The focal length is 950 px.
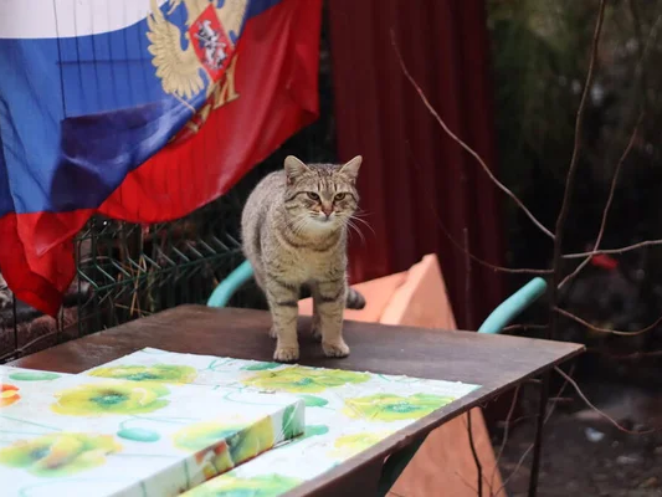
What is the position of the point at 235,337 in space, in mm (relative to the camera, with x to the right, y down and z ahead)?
(-214, 199, 2125)

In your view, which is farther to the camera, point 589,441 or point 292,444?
point 589,441

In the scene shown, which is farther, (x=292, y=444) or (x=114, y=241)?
(x=114, y=241)

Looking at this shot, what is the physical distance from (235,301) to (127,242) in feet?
2.10

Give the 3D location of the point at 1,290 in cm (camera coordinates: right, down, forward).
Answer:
(-80, 10, 232)

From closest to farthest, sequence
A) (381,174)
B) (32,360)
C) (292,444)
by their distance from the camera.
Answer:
(292,444) < (32,360) < (381,174)

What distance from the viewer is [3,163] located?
1972 millimetres

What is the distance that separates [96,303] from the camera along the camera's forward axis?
104 inches

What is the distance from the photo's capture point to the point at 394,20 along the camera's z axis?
9.93 feet

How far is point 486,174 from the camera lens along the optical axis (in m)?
3.46

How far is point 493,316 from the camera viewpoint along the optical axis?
2.13 metres

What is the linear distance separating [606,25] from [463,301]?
1.74 m

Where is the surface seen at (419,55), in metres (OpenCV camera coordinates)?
(0.29, -0.64, 3.15)

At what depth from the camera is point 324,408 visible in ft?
5.19

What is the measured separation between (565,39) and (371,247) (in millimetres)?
1810

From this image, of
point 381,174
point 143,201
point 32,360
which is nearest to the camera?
point 32,360

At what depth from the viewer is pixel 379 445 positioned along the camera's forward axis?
139cm

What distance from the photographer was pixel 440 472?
104 inches

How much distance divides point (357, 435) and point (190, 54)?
4.06ft

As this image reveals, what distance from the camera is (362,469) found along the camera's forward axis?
132cm

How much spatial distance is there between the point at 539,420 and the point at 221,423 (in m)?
1.03

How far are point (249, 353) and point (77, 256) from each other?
73 centimetres

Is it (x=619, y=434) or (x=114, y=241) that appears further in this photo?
(x=619, y=434)
